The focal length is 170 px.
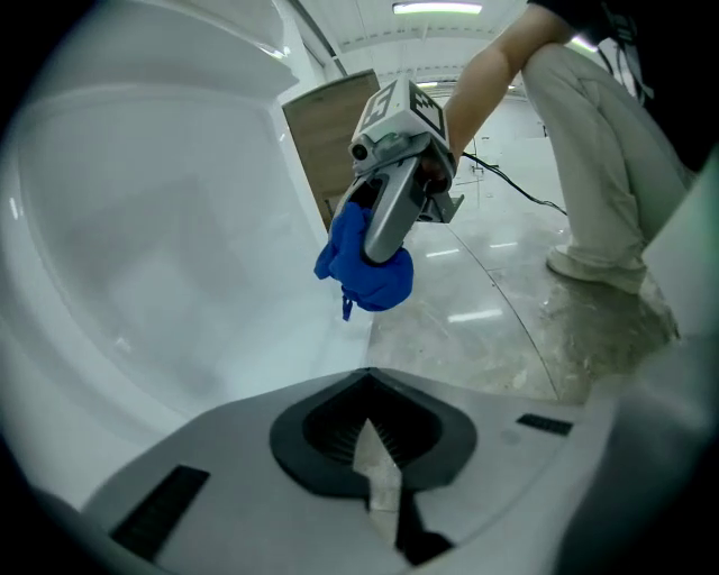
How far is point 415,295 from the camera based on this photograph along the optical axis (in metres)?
0.348

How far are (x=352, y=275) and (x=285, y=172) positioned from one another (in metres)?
0.169

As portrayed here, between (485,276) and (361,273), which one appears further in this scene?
(485,276)

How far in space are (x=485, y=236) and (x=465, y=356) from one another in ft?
1.478

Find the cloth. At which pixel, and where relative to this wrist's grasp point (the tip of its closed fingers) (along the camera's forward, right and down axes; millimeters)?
(365, 268), offset (15, -4, -67)

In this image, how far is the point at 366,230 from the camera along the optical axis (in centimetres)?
12.6

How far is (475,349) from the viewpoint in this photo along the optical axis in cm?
21.4

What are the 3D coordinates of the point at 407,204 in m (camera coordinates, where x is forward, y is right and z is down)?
(0.124, 0.037, -0.065)

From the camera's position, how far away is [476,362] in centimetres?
19.9

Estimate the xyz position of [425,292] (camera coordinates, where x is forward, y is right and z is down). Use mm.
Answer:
(348, 137, 13)

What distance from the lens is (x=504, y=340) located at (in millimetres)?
206

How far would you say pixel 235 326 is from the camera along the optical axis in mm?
242

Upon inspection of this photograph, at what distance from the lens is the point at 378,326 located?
1.011ft

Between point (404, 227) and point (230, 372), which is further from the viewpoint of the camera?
point (230, 372)

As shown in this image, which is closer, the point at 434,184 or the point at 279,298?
the point at 434,184

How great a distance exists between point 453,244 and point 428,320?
32.2cm

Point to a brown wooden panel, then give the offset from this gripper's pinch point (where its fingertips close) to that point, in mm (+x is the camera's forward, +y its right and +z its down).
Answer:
[327, 136], offset (524, -165, -759)

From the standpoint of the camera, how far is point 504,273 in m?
0.316

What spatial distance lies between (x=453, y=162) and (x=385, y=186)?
0.269 ft
